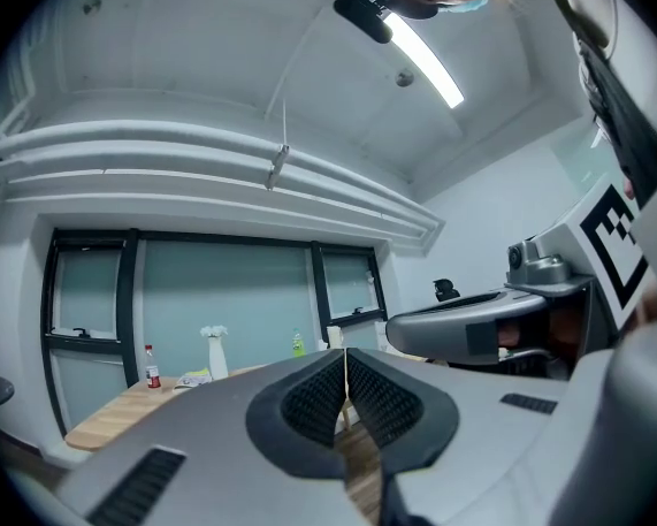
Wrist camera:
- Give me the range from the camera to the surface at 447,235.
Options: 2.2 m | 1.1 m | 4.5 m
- 2.2 m
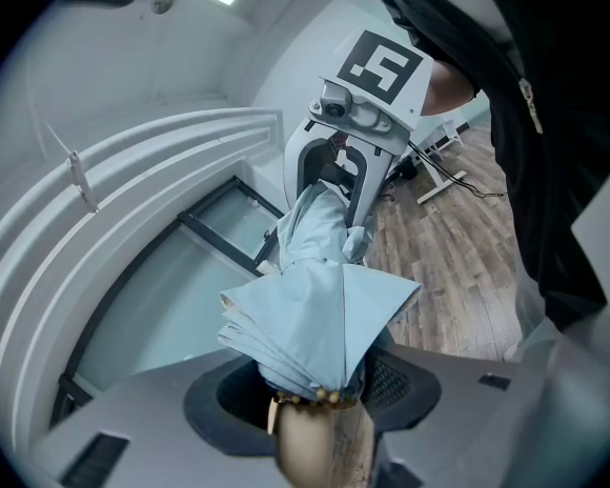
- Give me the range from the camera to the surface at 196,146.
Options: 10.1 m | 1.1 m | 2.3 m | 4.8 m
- 1.1 m
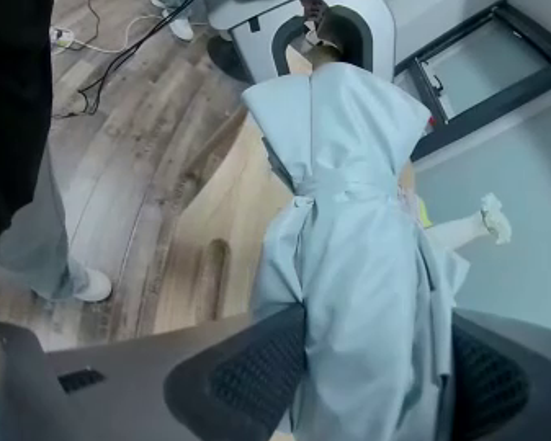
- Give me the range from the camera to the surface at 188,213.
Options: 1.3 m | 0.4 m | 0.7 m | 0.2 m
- 0.4 m
